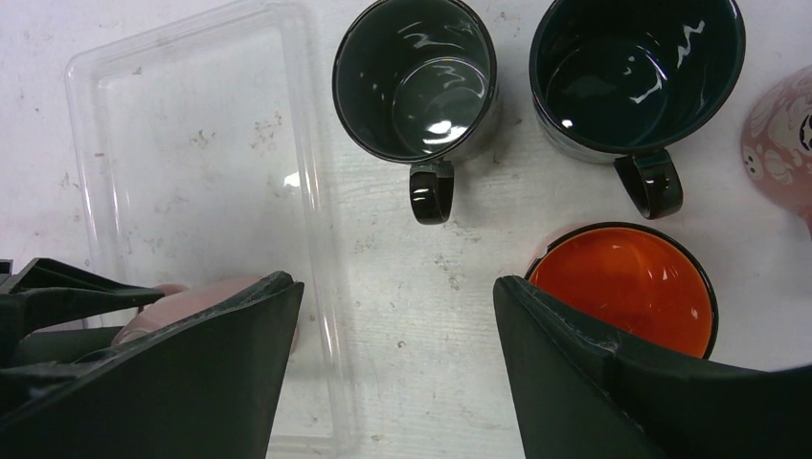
If you want to line up with the black mug located at x=638, y=59, is it a left or a right move?
Answer: right
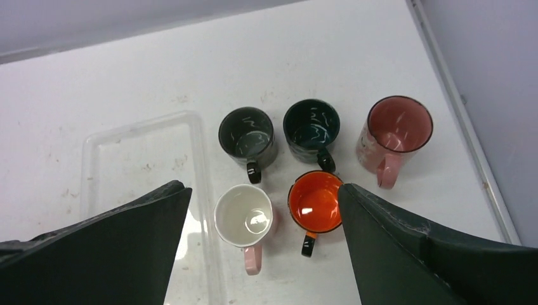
If you want to line up with the rose-pink mug located at x=396, y=131, is it a left or a right move?
Answer: right
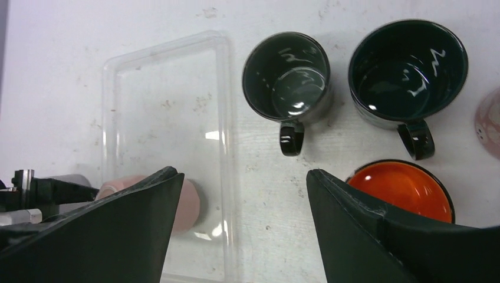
If you want to line up with the black mug located at x=287, y=81, is it a left or a right move?
Answer: right
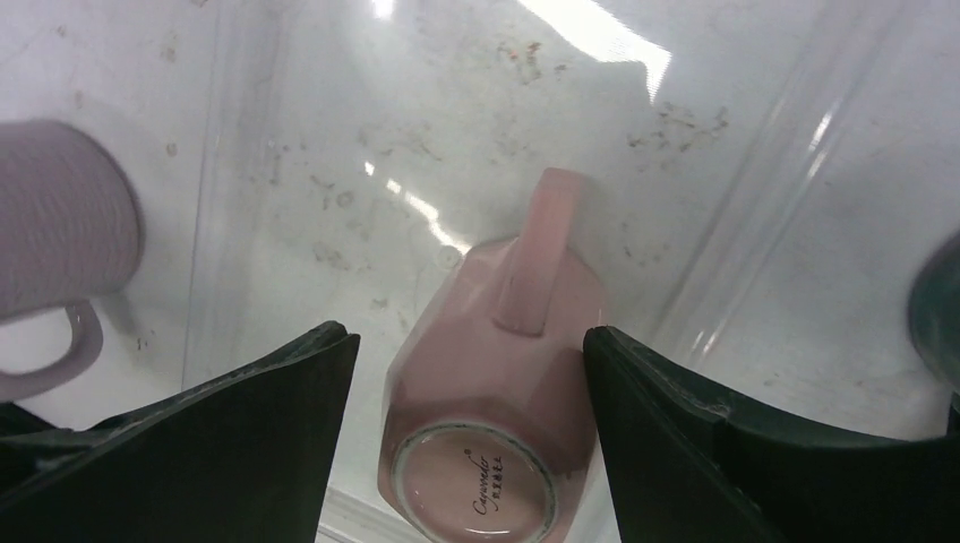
If you want to line up with the pink mug located at x=68, y=209, is it a left or a right move?
Answer: left
